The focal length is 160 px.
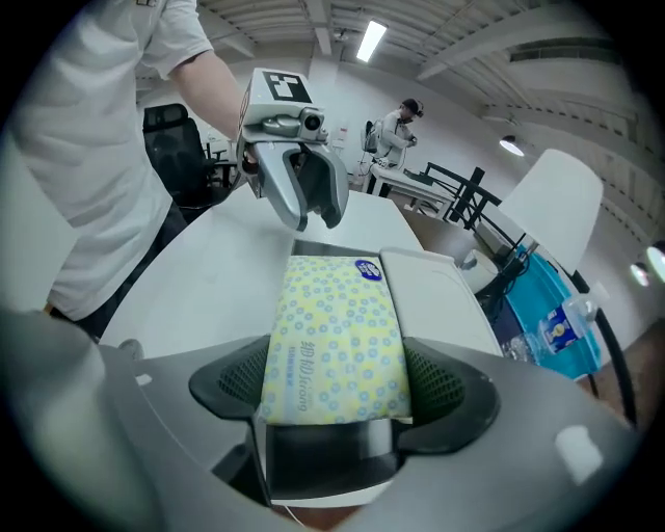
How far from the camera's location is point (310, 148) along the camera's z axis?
156 mm

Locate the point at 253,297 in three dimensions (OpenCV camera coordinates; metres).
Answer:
(-0.120, 0.051, 0.217)

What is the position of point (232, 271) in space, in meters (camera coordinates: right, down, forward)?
(-0.173, 0.014, 0.241)

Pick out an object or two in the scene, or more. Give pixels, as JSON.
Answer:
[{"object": "pack", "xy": [335, 333]}]

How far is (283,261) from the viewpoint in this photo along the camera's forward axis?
28.0cm

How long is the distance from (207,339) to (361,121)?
4.06 metres

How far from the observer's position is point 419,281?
19.1 cm

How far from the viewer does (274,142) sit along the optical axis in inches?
5.27

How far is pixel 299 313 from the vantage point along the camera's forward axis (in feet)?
0.32

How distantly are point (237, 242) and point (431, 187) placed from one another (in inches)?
65.78

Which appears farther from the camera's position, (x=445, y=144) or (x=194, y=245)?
(x=445, y=144)

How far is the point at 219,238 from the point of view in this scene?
0.947 feet

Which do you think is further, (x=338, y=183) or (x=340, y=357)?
(x=338, y=183)

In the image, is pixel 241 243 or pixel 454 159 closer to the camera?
pixel 241 243

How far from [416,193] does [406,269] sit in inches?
56.03

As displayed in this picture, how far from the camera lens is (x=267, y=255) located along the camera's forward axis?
28.4 cm

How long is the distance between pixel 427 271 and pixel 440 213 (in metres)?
1.58

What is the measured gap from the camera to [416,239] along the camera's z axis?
1.416 ft
